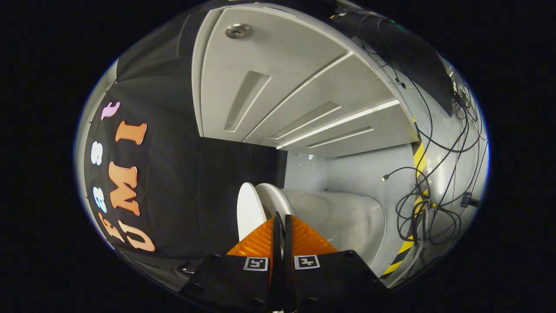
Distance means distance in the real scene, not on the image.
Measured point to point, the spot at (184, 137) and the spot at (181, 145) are 6.0 cm apart.
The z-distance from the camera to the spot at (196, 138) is 79.0 cm.
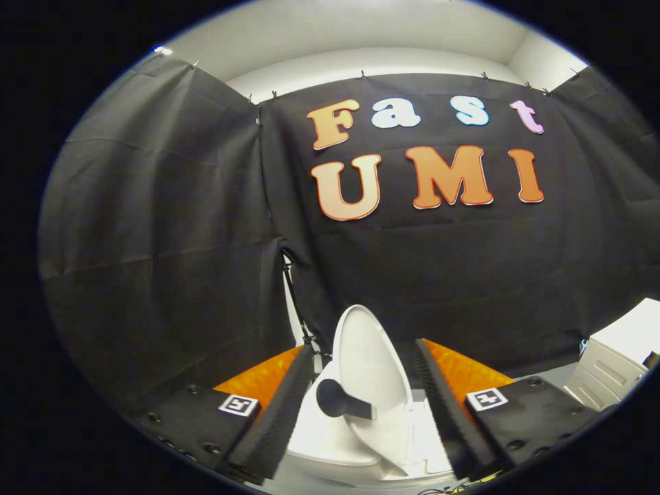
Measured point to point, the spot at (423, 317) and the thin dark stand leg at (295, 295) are 76.4 cm apart.
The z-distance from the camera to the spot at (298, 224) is 120.8 cm.
